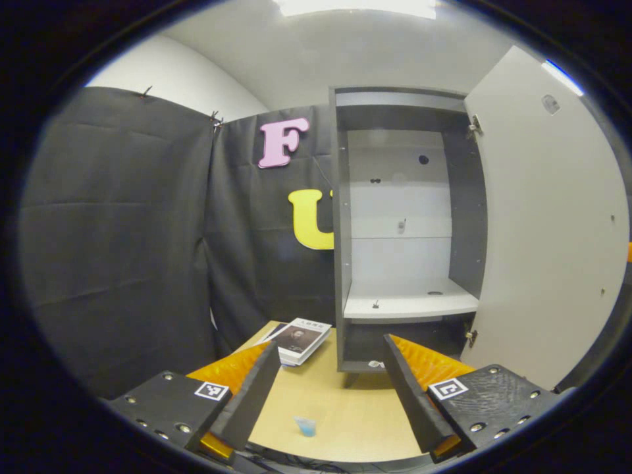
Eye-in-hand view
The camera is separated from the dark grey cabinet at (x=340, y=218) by 495 mm.
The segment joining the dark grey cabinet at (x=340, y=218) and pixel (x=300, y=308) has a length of 817 mm.
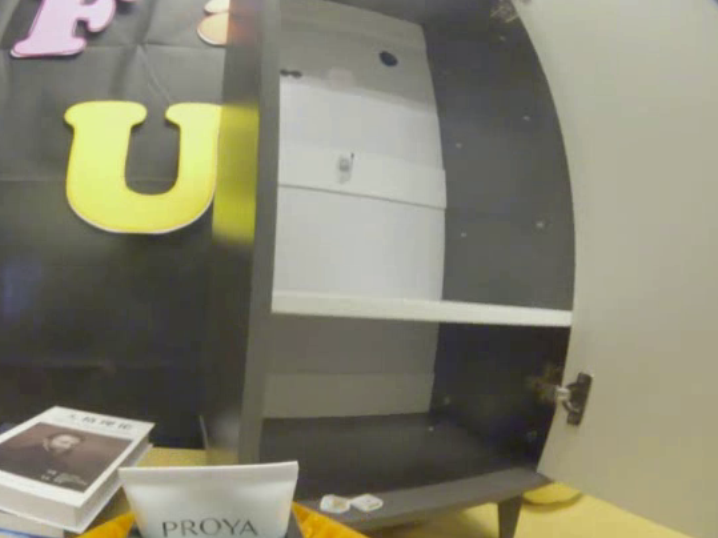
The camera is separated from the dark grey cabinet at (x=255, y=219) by 307 mm.
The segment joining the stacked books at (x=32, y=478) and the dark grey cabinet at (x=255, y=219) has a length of 399 mm.
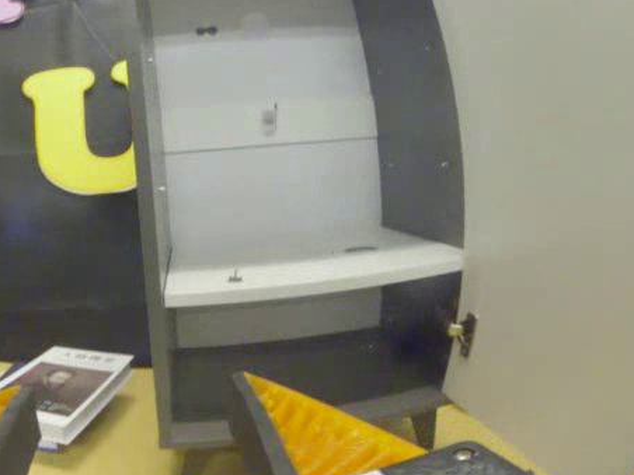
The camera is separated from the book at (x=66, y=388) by 647 mm.
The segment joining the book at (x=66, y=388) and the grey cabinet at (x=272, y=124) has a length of 653 mm.
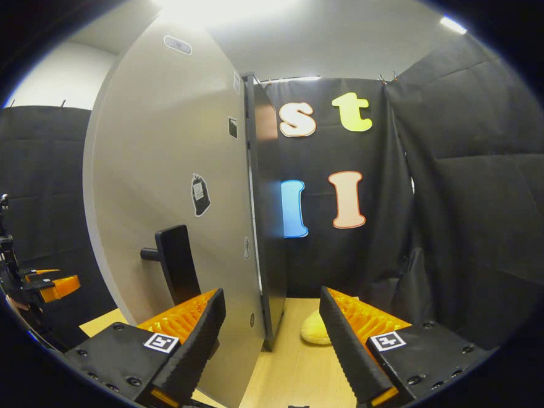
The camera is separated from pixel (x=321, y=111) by 834 mm.
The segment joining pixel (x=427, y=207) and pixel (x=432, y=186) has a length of 95 mm.
